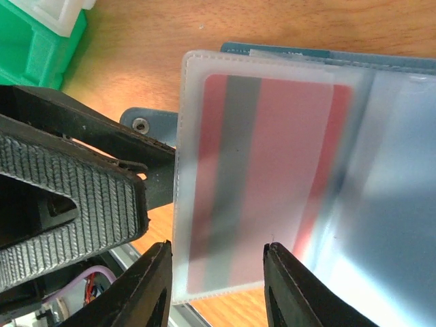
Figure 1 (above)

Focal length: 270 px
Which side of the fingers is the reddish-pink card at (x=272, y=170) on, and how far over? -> right by 19 mm
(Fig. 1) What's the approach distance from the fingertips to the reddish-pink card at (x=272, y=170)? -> approximately 11 mm
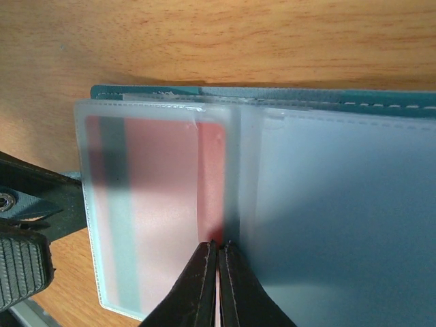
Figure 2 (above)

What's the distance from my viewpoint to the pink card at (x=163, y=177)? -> approximately 95 mm
